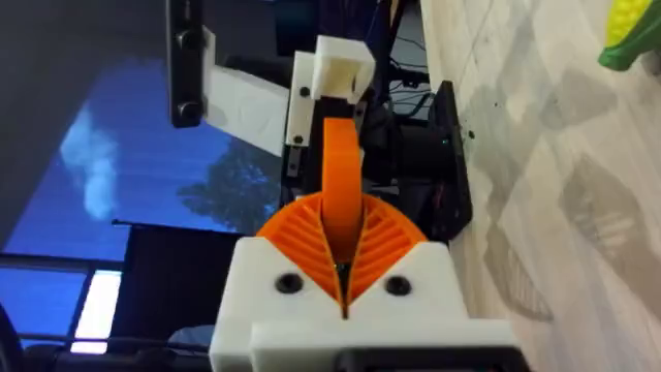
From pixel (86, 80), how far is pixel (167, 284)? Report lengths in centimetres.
178.4 centimetres
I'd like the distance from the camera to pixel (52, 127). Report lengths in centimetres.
235.9 centimetres
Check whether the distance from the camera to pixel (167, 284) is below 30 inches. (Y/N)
N
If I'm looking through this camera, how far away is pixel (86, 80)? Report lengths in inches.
99.8 inches
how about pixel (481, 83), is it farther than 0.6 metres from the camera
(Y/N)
N
